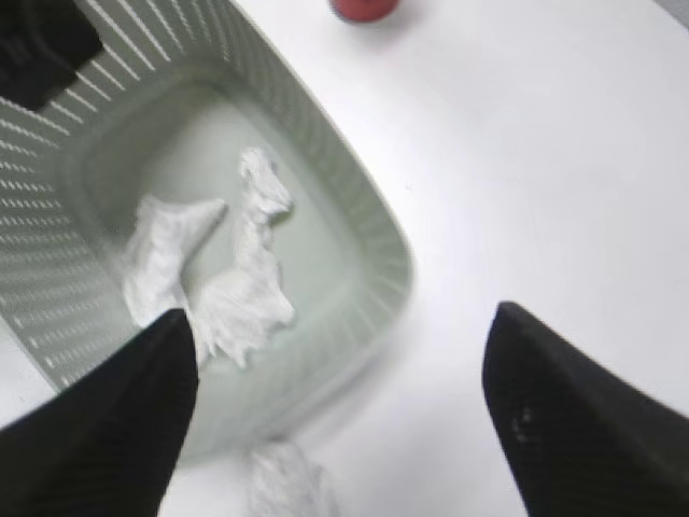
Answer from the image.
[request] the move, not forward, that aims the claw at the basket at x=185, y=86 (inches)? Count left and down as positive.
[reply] [4.1, -0.7]
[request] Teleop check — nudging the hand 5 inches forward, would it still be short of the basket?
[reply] yes
